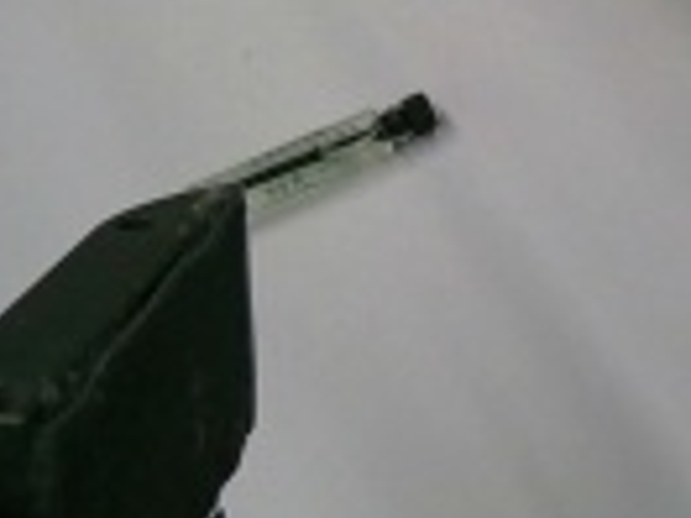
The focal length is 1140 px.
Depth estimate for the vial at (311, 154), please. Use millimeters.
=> 236
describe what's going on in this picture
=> a dark gripper comes in from the lower left, with its tip at a small clear tube that has a black cap on one end. everything sits against a plain, pale surface with soft shadows, and the image is pretty blurry.
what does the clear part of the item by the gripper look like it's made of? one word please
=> glass
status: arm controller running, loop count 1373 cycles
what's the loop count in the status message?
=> the loop count is 1373 cycles.
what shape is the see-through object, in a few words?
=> a long, thin cylinder
